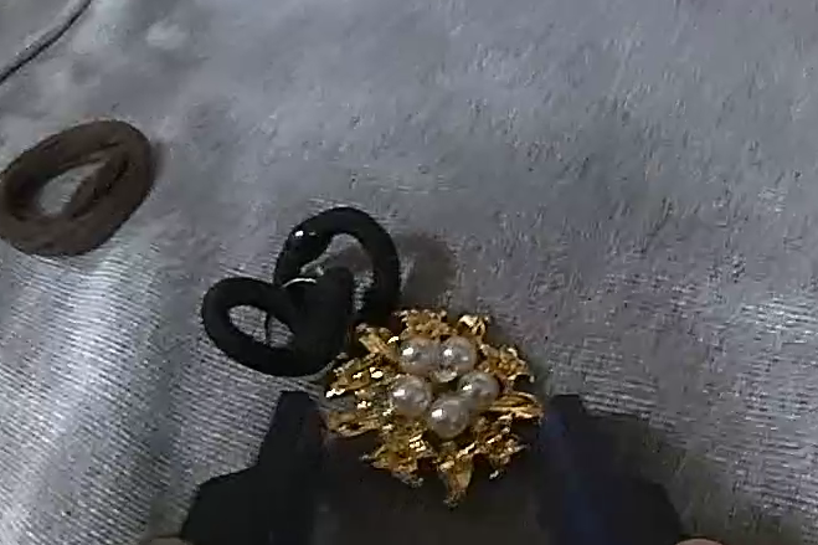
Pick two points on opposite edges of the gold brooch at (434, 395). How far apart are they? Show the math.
True size: about 3.2 cm
Endpoints: (386, 470), (485, 317)
Apparent size = sqrt((485 - 386)^2 + (470 - 317)^2) = 182 px
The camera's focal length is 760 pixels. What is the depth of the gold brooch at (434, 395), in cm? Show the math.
Depth = focal length * true size / apparent size = 760 * 3.2 / 182 = 13.4 cm
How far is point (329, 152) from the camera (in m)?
0.177
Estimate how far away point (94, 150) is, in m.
0.187
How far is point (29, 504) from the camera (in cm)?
13.2
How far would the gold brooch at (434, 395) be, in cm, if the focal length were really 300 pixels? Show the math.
Depth = focal length * true size / apparent size = 300 * 3.2 / 182 = 5.3 cm
